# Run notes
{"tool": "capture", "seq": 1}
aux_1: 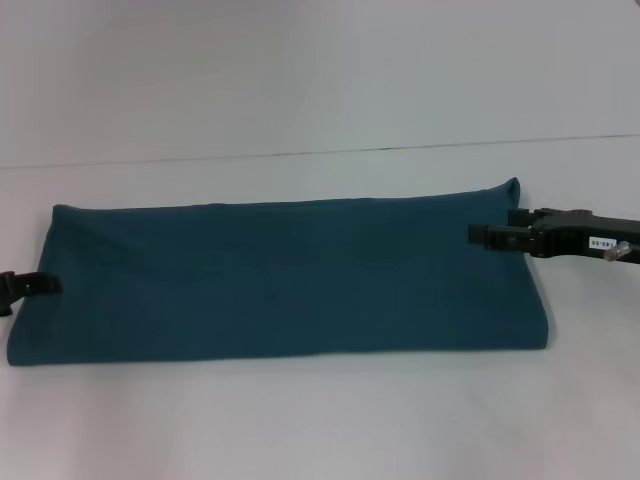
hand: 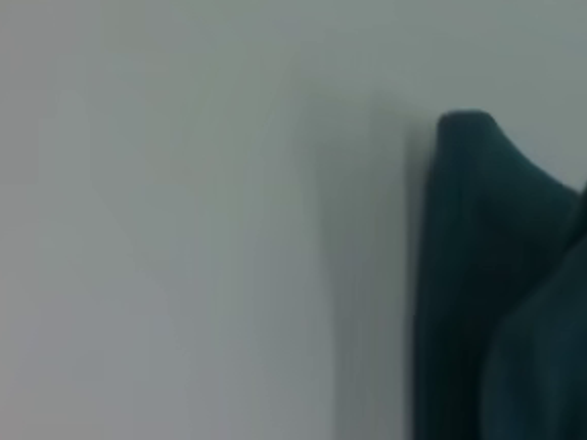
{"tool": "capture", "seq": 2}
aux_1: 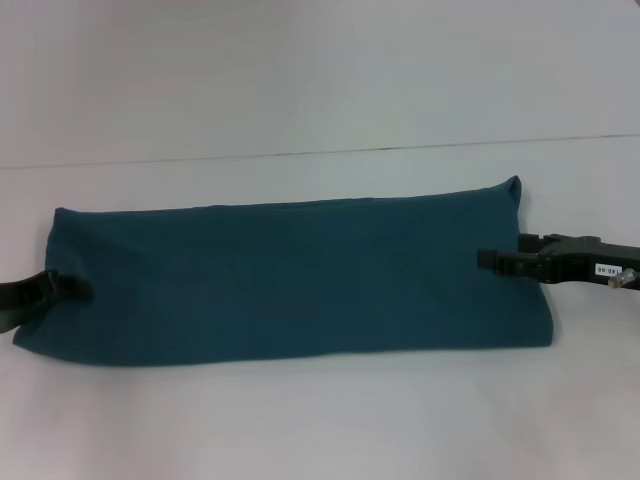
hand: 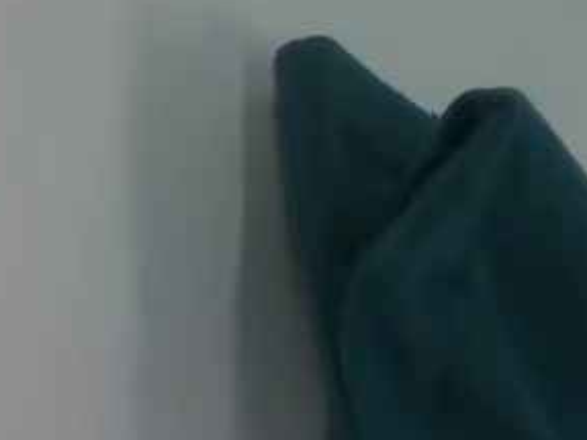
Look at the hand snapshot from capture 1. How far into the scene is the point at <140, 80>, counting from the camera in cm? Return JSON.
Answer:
{"answer_cm": 26.7}
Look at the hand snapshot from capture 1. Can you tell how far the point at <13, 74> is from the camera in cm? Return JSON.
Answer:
{"answer_cm": 25.1}
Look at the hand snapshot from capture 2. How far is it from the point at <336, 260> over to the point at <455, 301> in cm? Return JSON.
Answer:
{"answer_cm": 2.6}
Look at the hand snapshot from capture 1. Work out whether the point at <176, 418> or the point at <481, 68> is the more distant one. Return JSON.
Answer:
{"answer": "point at <481, 68>"}
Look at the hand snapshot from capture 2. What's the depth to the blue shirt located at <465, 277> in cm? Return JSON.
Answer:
{"answer_cm": 25.2}
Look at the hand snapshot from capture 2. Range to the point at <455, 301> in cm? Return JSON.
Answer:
{"answer_cm": 24.9}
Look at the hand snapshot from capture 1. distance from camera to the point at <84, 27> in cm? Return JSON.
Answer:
{"answer_cm": 26.7}
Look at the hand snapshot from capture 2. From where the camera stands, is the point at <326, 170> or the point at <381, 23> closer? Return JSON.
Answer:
{"answer": "point at <326, 170>"}
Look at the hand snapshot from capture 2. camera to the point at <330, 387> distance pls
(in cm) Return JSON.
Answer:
{"answer_cm": 23.5}
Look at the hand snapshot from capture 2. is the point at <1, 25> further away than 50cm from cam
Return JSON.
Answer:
{"answer": false}
